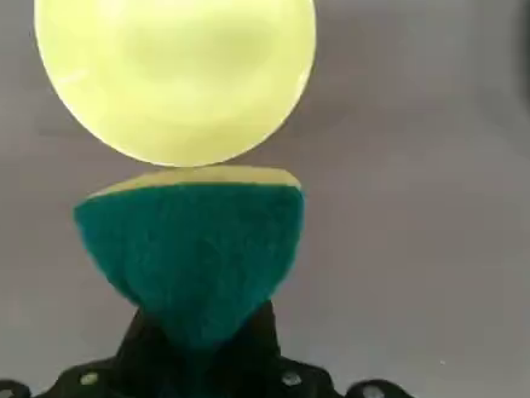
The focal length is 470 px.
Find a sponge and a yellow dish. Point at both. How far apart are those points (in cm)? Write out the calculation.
Sponge: at (196, 243), depth ≈ 12.2 cm
Yellow dish: at (174, 11), depth ≈ 22.8 cm
Difference across the image ≈ 10.0 cm
Depth difference = 22.8 - 12.2 = 10.6 cm
Distance = sqrt(difference across the image^2 + depth difference^2) = sqrt(10.0^2 + 10.6^2) = 14.6 cm
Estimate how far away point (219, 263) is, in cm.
12.2
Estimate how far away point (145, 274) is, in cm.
12.3
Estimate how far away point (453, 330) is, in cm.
30.6
